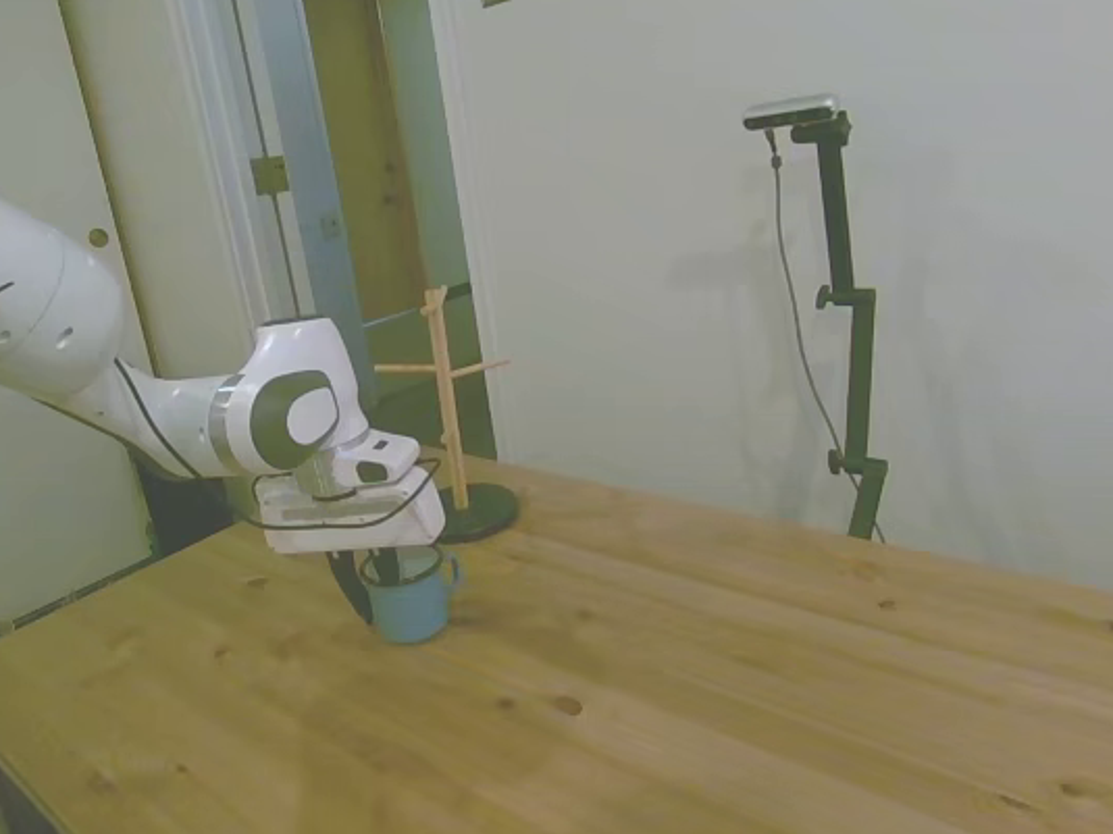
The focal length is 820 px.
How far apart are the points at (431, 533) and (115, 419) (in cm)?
31.4
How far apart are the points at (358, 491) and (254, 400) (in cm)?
16.8
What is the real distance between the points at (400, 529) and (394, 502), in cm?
3.0
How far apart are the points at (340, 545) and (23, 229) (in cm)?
46.7
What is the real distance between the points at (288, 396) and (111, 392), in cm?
14.4
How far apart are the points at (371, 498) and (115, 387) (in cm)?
26.5
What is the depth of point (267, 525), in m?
0.88
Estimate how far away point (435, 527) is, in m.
0.84
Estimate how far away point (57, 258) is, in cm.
52.6
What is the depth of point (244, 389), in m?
0.72
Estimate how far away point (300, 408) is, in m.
0.73
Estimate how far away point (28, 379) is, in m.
0.54
